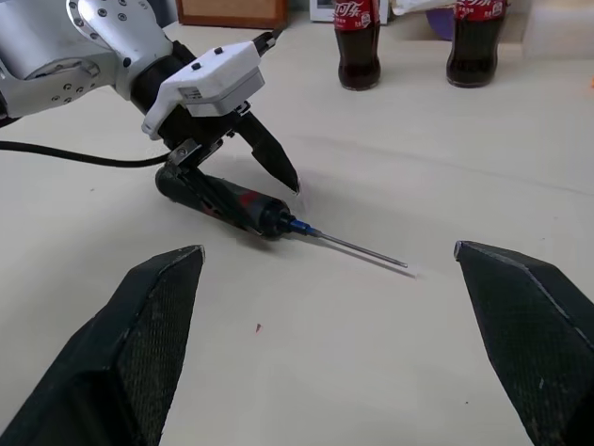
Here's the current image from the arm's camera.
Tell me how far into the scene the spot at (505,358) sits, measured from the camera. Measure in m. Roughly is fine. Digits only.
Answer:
0.08
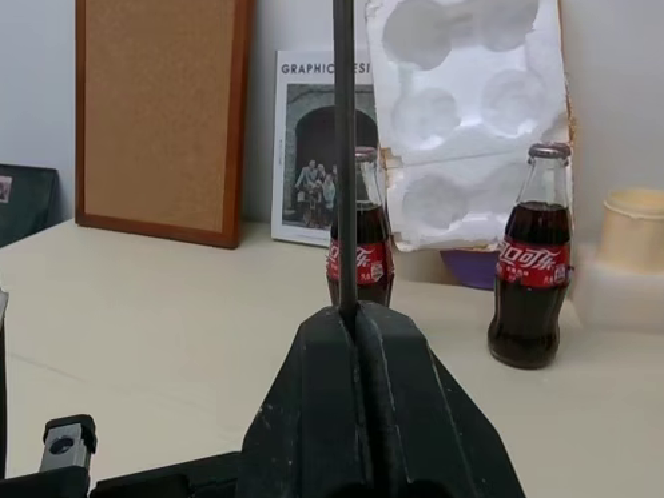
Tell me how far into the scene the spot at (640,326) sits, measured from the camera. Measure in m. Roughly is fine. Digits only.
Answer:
0.50
